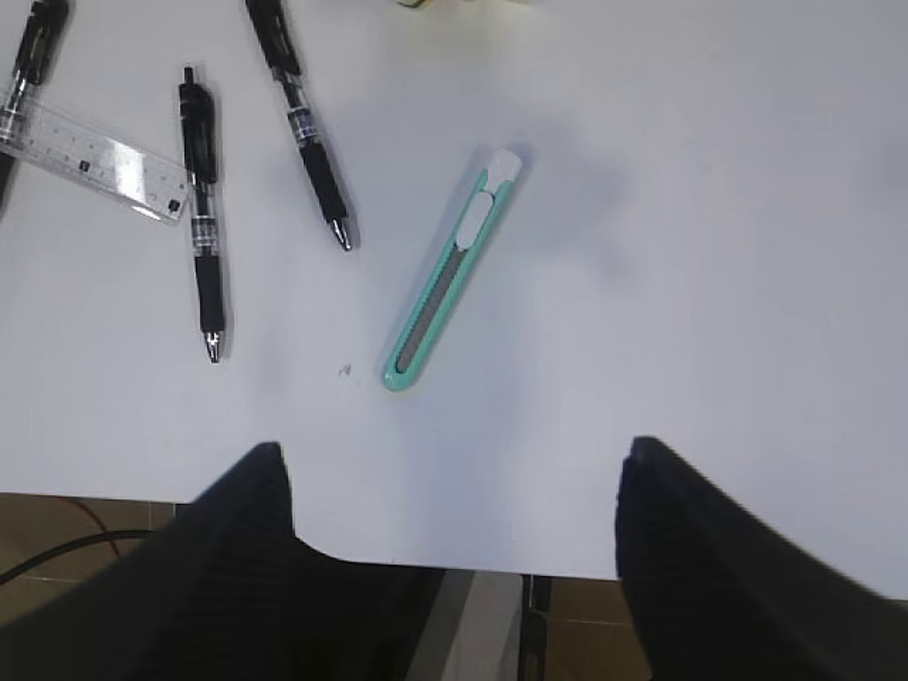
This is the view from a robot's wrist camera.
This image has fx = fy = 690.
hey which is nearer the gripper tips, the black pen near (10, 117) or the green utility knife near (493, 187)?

the green utility knife

